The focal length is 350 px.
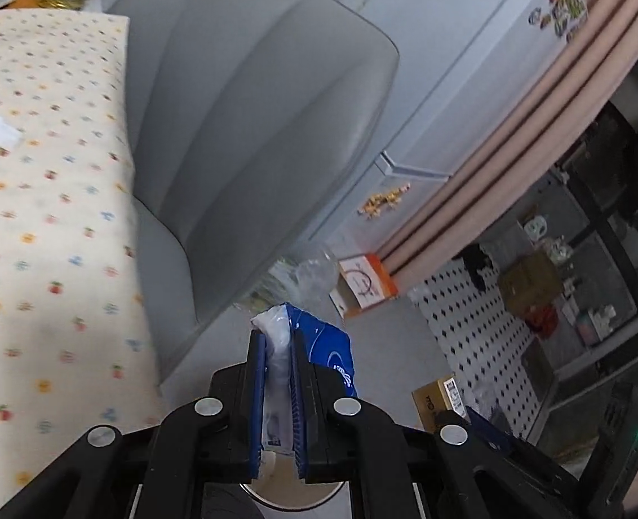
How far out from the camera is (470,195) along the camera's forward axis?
1.189 m

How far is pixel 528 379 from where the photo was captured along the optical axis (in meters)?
1.972

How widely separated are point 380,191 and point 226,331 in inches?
24.67

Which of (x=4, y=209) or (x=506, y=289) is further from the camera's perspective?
(x=506, y=289)

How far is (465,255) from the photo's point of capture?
2.340 m

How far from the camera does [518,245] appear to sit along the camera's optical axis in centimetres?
254.5

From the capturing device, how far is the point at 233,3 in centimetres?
41.1

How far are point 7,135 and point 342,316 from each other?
4.071 feet

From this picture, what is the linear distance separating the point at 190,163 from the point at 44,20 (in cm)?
33.0

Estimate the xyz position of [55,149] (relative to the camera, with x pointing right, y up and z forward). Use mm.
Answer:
(-186, 79, 186)

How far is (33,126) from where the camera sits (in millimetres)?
183

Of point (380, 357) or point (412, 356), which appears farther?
point (412, 356)

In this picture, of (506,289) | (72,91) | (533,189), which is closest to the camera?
(72,91)

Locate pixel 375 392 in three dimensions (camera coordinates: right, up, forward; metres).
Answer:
(0.215, -0.484, 1.199)

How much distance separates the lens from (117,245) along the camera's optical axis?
0.602ft

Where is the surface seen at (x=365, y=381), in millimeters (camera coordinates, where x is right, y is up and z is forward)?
(176, -440, 1199)

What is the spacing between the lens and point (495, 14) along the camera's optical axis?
23.96 inches

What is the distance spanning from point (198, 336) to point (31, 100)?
1.335ft

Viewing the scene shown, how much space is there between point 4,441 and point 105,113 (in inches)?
10.38

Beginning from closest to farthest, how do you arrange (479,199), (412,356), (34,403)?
(34,403) → (479,199) → (412,356)

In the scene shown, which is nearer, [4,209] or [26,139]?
[4,209]

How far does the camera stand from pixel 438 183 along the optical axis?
3.950 ft

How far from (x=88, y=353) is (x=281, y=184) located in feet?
1.052
